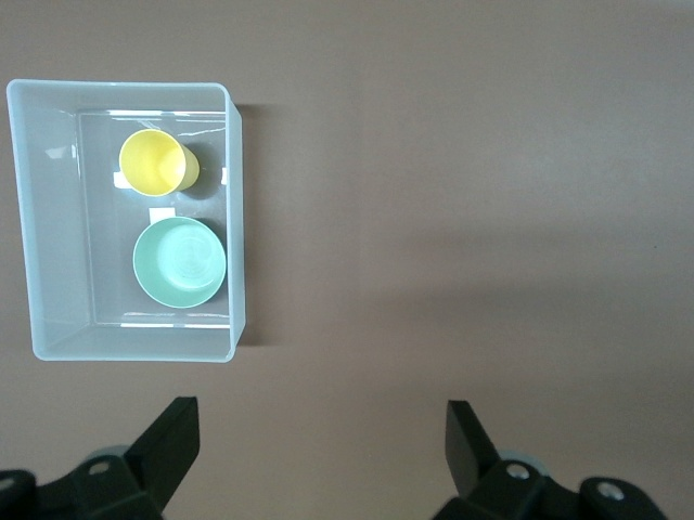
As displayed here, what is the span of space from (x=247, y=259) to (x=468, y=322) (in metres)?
0.328

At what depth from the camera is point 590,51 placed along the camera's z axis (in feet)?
1.828

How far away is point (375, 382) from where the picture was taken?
0.616 metres

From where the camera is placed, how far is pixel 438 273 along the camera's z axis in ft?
1.952

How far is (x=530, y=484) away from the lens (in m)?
0.099

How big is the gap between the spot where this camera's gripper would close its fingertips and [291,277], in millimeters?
437

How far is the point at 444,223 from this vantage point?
58.5 centimetres

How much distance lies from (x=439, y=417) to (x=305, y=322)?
0.247 metres

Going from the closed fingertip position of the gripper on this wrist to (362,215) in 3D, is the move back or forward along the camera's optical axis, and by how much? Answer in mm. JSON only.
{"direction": "forward", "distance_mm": 418}

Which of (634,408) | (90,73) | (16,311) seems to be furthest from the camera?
(634,408)

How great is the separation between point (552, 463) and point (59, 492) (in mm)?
706

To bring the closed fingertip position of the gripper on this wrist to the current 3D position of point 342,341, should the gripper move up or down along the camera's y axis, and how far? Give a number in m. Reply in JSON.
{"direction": "down", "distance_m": 0.049}

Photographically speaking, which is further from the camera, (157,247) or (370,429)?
(370,429)

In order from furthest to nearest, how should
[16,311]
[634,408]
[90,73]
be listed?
[634,408] → [16,311] → [90,73]

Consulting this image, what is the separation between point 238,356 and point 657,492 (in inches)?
26.75

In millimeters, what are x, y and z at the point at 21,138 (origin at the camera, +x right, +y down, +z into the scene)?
(-371, -143, 470)

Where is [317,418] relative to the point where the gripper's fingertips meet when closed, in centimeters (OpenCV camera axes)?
(-3.9, 16.7, 45.8)

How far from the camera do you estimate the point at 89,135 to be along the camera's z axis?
1.835 feet

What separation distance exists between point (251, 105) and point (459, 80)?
280mm

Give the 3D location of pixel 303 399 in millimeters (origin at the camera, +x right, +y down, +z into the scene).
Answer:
(-70, 198, 618)

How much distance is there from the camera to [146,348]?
1.736ft

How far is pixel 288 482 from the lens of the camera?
63.7 centimetres

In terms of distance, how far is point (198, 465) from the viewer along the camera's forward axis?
630 mm

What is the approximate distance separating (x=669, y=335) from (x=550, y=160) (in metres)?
0.318

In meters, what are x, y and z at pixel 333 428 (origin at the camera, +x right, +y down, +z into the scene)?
(-0.025, 0.245, 0.625)

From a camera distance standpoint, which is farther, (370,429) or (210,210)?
(370,429)
